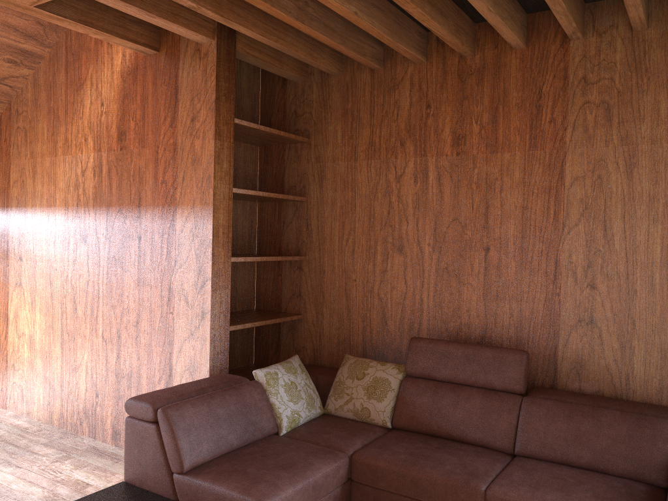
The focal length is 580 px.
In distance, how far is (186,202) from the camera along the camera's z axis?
3.13 meters

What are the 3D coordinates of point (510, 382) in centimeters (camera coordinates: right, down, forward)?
(81, 62, 280)

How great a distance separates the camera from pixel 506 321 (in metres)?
3.05

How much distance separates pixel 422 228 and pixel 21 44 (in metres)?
2.77

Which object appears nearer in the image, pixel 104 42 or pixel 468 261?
pixel 468 261

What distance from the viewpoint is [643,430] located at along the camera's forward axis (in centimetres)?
244

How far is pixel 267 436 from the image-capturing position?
9.17 ft

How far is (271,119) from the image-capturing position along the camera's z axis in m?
3.89

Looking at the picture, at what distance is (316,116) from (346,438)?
1995 mm

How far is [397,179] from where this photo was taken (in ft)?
11.1

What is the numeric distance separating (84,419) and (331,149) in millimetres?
2294

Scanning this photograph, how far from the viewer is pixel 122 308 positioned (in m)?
3.42

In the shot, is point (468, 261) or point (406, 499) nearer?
point (406, 499)

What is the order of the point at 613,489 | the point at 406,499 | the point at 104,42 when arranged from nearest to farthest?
the point at 613,489 → the point at 406,499 → the point at 104,42

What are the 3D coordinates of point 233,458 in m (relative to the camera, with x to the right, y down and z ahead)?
(-0.47, 0.88, 2.49)

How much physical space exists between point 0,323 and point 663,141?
14.1 ft

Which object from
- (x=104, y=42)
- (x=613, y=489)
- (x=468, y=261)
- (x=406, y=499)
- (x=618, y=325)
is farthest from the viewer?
(x=104, y=42)

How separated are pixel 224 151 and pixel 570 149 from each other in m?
1.77

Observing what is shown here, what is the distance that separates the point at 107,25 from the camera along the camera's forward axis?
296cm

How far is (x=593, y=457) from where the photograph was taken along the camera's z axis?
8.12 ft

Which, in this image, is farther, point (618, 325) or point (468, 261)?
point (468, 261)

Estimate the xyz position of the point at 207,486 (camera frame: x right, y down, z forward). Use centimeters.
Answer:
(-54, 92, 228)

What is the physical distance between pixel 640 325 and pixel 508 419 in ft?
2.51
